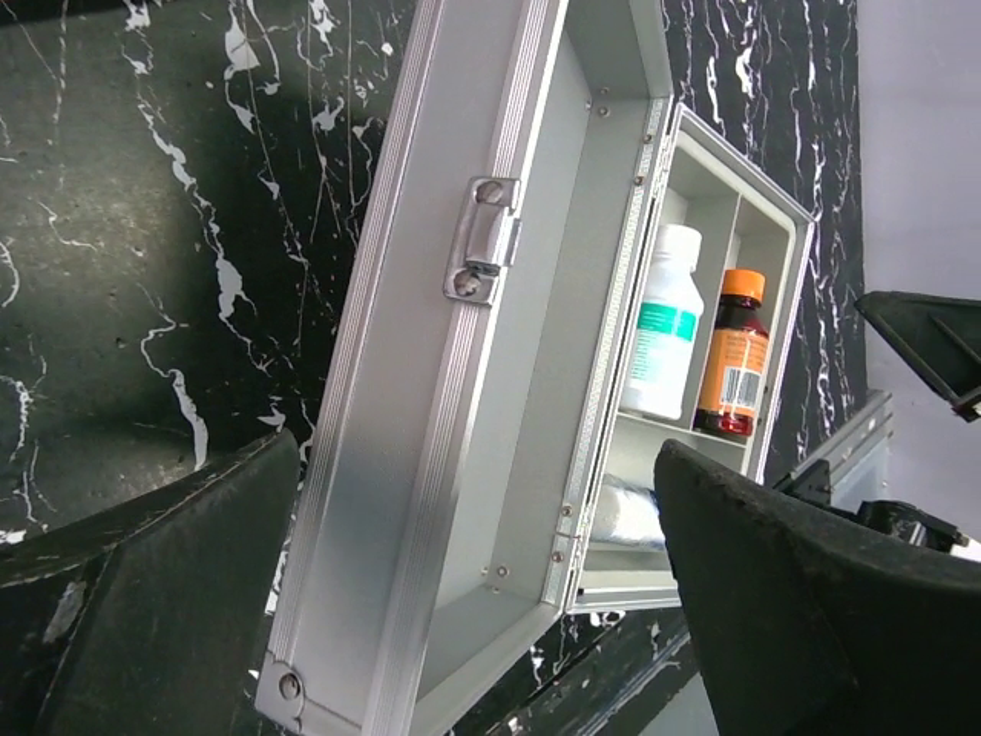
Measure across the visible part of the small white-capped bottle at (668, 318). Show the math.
True span ≈ 10.0 cm
Opposite edges: (649, 413), (688, 227)
Span in the image = √((688 - 649)² + (413 - 227)²) = 190 px
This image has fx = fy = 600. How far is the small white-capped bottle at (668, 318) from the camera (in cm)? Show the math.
Depth = focal length × true span / span in the image = 600 × 10.0 / 190 = 31.6 cm
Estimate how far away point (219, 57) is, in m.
0.27
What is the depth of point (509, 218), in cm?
13.2
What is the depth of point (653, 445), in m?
0.35
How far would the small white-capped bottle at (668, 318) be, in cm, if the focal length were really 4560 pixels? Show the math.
Depth = focal length × true span / span in the image = 4560 × 10.0 / 190 = 240.0 cm
